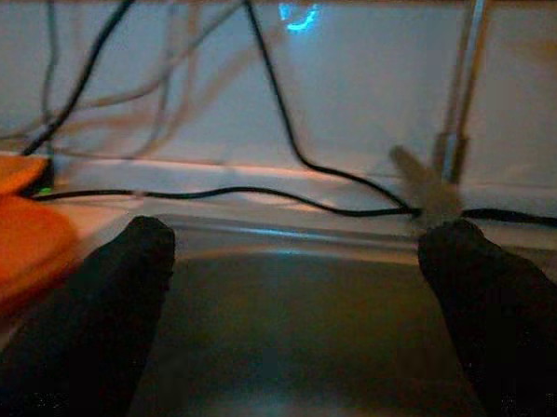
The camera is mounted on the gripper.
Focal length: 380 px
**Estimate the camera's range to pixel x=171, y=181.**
around 39.6 cm

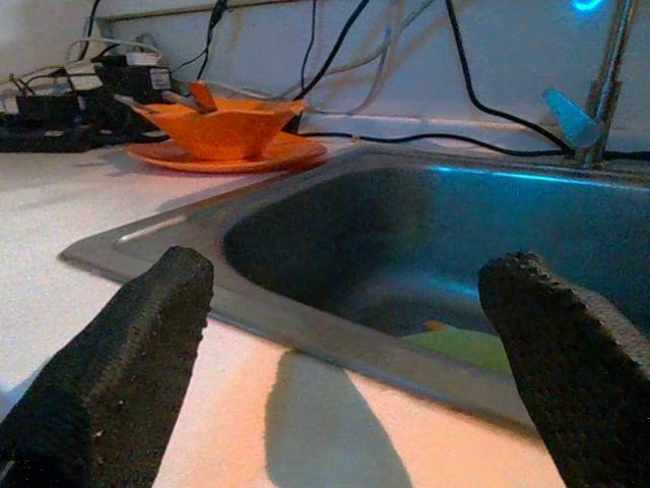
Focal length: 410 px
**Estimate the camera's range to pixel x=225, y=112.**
around 39.7 cm

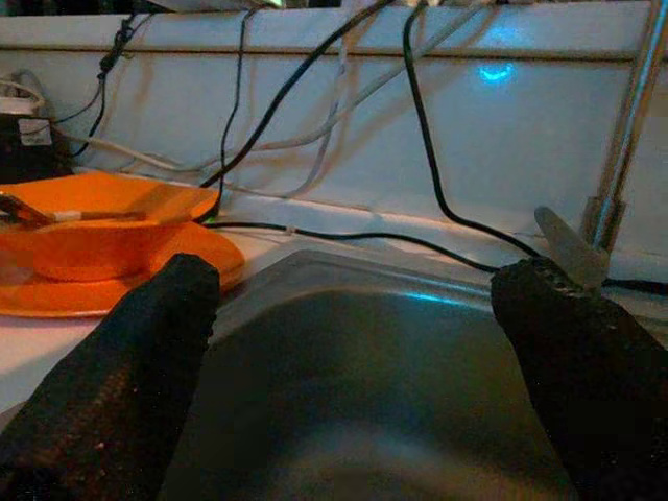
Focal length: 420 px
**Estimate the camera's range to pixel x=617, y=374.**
around 6.5 cm

